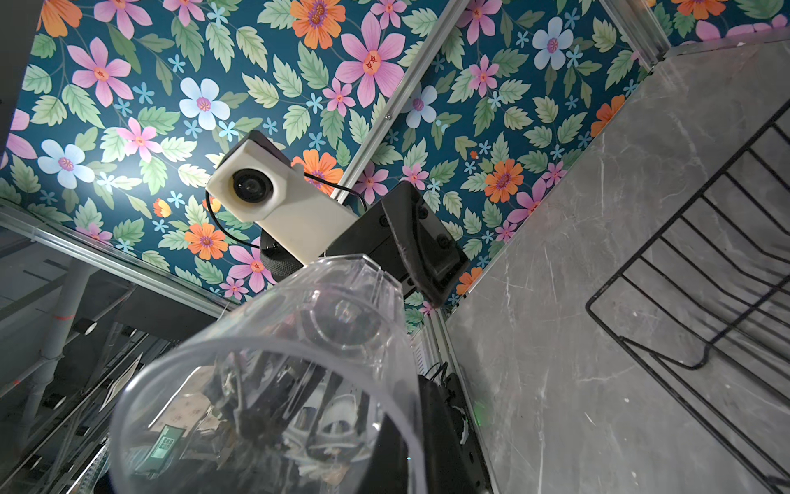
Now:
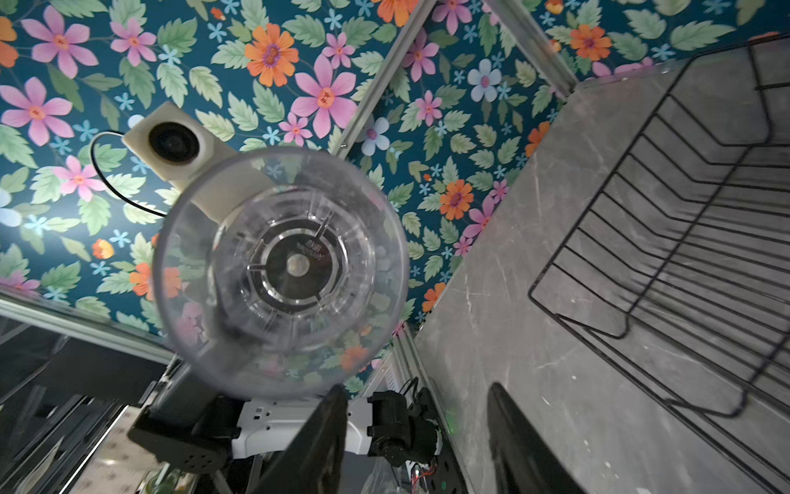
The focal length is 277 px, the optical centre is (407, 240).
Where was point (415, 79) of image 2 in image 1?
[471, 42]
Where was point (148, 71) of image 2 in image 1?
[197, 32]
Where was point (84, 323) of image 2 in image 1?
[149, 274]
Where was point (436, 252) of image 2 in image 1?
[476, 236]
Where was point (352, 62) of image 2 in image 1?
[402, 21]
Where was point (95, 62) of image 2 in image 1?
[149, 22]
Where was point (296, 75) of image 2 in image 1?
[342, 37]
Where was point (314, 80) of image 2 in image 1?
[360, 42]
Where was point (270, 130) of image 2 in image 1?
[314, 97]
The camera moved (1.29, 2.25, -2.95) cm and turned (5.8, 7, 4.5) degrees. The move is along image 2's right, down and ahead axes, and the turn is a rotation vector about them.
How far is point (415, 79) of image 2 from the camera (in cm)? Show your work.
In image 1: (471, 42)
Lens distortion: small, but non-square pixels can throw off triangulation
Depth ≈ 62.0 cm
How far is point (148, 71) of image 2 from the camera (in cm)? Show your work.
In image 1: (197, 32)
Lens distortion: small, but non-square pixels can throw off triangulation
Depth ≈ 52.0 cm
